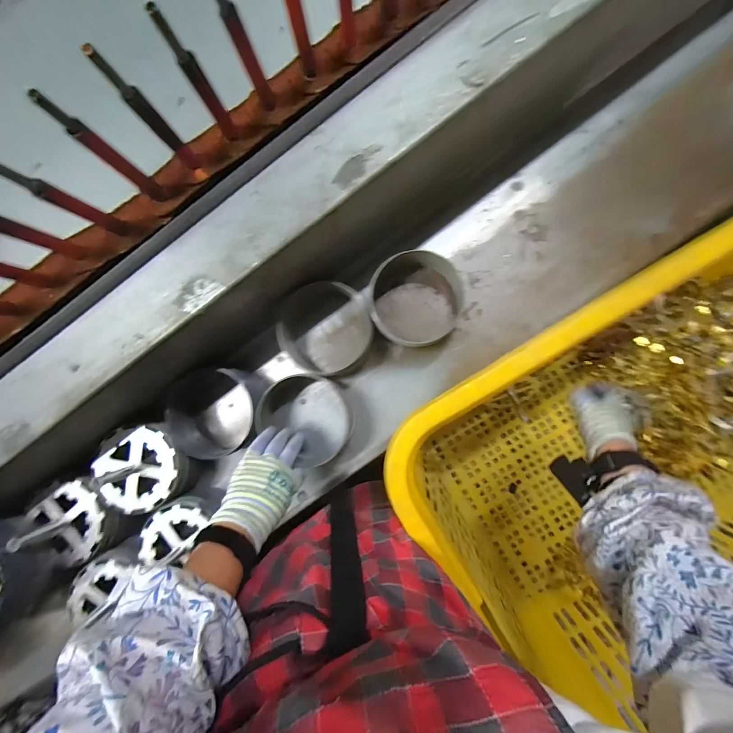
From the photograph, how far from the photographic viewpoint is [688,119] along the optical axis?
20.05 inches

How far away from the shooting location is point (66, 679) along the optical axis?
0.826 ft

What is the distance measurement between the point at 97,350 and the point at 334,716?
0.414m

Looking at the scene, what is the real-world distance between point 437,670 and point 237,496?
0.284 m

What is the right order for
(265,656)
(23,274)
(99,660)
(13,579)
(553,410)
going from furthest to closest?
1. (553,410)
2. (13,579)
3. (23,274)
4. (265,656)
5. (99,660)

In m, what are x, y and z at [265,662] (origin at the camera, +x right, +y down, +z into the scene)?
(-0.086, 0.251, 0.287)

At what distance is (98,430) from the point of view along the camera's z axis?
0.522 meters

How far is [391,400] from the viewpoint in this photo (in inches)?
21.89

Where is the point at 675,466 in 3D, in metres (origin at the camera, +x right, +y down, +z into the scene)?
(0.612, 0.198, 0.670)

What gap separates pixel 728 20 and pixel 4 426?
1149 mm

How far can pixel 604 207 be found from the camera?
1.729ft

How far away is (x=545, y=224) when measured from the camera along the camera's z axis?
530 millimetres

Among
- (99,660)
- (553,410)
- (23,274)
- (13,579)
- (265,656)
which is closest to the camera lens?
(99,660)

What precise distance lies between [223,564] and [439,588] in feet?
0.718

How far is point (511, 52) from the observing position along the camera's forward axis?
1.189 feet

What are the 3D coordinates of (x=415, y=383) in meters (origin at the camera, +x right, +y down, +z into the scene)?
(0.080, 0.028, 0.554)

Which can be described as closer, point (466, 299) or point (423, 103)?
point (423, 103)

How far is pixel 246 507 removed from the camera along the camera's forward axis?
394 millimetres

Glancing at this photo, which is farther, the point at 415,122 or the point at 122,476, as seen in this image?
the point at 122,476

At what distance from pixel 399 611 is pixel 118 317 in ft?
1.406

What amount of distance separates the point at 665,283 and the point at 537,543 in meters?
0.612

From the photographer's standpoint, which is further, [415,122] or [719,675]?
[415,122]

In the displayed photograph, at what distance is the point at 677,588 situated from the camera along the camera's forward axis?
11.58 inches
